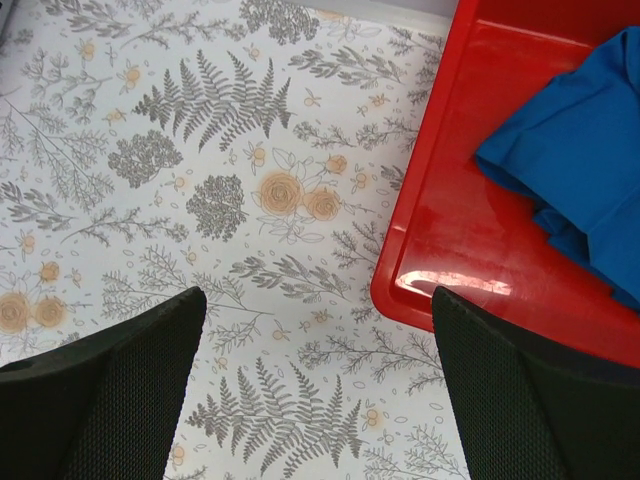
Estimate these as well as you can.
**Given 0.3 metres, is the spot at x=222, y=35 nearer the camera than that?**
no

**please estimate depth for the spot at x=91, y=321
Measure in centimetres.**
Approximately 36.9 centimetres.

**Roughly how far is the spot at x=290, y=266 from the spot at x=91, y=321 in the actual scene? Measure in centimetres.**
They're about 19.8 centimetres apart.

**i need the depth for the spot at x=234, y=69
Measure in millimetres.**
376 millimetres, roughly.

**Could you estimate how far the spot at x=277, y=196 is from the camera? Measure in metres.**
0.361 metres, roughly.

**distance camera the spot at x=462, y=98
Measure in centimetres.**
Approximately 34.6 centimetres.

